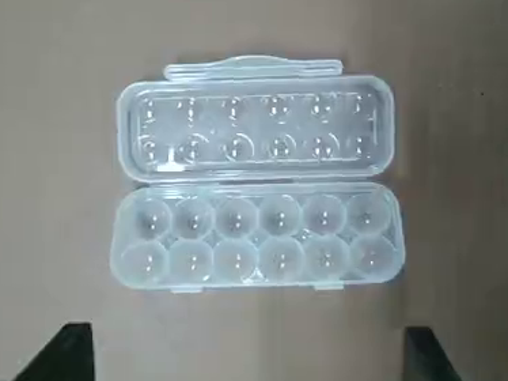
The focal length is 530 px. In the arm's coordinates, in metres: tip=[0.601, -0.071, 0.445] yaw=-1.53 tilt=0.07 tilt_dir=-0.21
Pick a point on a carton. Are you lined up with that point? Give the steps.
Carton: at (257, 178)
Spot straight below the gripper: (271, 185)
Offset right in the image ≈ -0.016 m
Offset up in the image ≈ 0.007 m
Image right, in the arm's axes = (cos(yaw), sin(yaw)) = (cos(-1.53), sin(-1.53)) = (0.041, -0.999)
Image up, in the arm's axes = (-sin(yaw), cos(yaw)) = (0.999, 0.041)
Move = offset right × image right + offset up × image up = -0.016 × (0.041, -0.999) + 0.007 × (0.999, 0.041) = (0.006, 0.016) m
Target = tip + move = (0.601, -0.071) + (0.006, 0.016) = (0.607, -0.055) m
Length of the move = √(0.006² + 0.016²) = 0.017 m
Lined up (within 0.02 m)? 0.017 < 0.02, so yes
